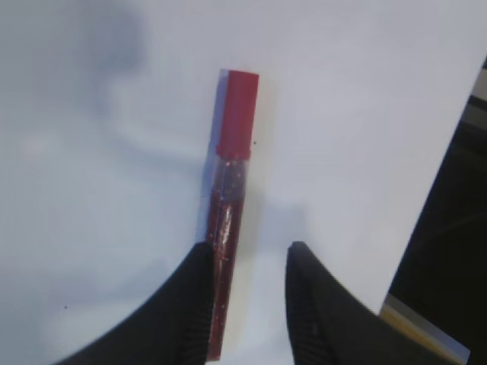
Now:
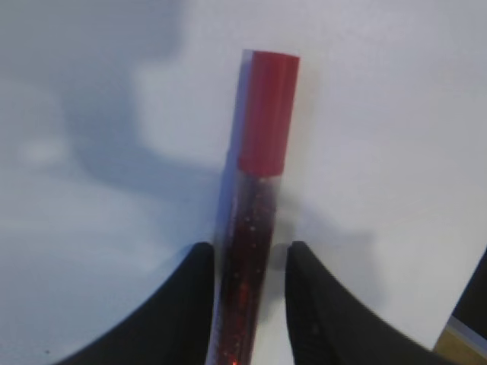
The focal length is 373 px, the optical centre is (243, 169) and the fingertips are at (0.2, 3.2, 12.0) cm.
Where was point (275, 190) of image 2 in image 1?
[243, 173]
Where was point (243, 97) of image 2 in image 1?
[220, 103]
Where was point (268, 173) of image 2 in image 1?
[239, 157]
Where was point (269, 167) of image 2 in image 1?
[240, 152]
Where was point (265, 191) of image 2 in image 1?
[237, 172]
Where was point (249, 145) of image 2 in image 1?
[225, 137]
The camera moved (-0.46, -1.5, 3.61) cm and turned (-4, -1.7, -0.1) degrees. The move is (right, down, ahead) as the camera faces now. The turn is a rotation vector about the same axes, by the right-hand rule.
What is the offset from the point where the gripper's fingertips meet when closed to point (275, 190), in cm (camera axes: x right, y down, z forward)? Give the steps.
In image 1: (243, 173)
Lens distortion: small
With the camera's turn undone = (243, 173) rotated by (4, 1.7, 0.1) degrees = (254, 147)
Shift in y = 147 - 190 = -43 px
Pixels from centre = 147 - 169 = -22 px
Depth = (focal length · move down - pixels from centre · move ahead) / shift = (373 · (-1.5) - (-22) · 3.61) / (-43) = (-559.5 - (-79.42)) / (-43) = -480.08 / (-43) = 11.2 cm
Right of the camera = (x - centre x) · depth / focal length = (275 - 243) · 11.2 / 373 = 1.0 cm
Down from the camera = (y - centre y) · depth / focal length = (190 - 169) · 11.2 / 373 = 0.6 cm
Offset = (right, down, depth) - fingertips = (1.0, 0.6, 11.2) - (0.2, 3.2, 12.0) = (0.8, -2.6, -0.8) cm
Between the fingers? no
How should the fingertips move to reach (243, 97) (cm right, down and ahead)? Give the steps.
In image 1: (220, 103)
Lens distortion: small
With the camera's turn undone = (220, 103) rotated by (4, 1.7, 0.1) degrees = (231, 76)
Shift in y = 76 - 97 = -21 px
Pixels from centre = 76 - 169 = -93 px
Depth = (focal length · move down - pixels from centre · move ahead) / shift = (373 · (-1.5) - (-93) · 3.61) / (-21) = (-559.5 - (-335.73)) / (-21) = -223.77 / (-21) = 10.7 cm
Right of the camera = (x - centre x) · depth / focal length = (243 - 243) · 10.7 / 373 = 0.0 cm
Down from the camera = (y - centre y) · depth / focal length = (97 - 169) · 10.7 / 373 = -2.1 cm
Offset = (right, down, depth) - fingertips = (0.0, -2.1, 10.7) - (0.2, 3.2, 12.0) = (-0.2, -5.3, -1.3) cm
Between the fingers? no
